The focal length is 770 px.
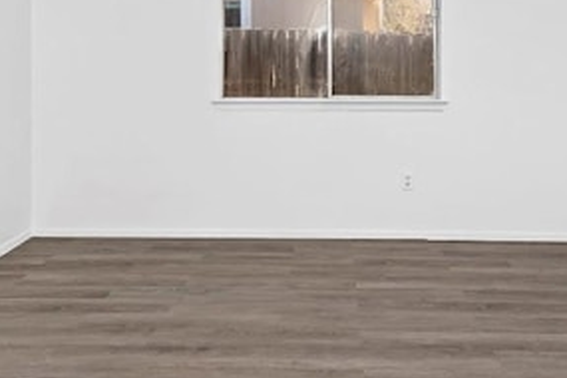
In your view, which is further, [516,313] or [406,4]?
[406,4]

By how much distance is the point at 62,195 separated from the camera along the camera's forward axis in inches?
202

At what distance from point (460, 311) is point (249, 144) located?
1.95 metres

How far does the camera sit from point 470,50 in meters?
4.81

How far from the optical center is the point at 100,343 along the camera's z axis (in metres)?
3.24

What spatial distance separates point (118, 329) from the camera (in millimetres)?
3407

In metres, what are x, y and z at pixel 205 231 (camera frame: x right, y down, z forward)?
(-0.50, 0.27, 5.09)

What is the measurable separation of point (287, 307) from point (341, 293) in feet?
1.10

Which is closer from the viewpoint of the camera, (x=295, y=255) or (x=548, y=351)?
(x=548, y=351)

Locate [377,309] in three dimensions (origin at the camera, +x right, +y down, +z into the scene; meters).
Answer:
(0.44, 0.55, 3.62)

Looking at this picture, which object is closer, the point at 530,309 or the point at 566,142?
the point at 530,309

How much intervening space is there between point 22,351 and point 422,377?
157cm

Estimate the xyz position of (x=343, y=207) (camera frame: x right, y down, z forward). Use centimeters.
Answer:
(39, 12, 501)

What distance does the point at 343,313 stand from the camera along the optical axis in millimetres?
3565

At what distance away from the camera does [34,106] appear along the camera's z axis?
16.6 feet

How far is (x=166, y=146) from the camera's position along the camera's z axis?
5.03m

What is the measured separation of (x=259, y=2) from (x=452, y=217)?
188 cm

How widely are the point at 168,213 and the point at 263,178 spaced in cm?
67

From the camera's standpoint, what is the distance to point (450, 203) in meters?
4.94

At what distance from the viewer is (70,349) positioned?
10.4ft

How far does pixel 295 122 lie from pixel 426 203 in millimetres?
996
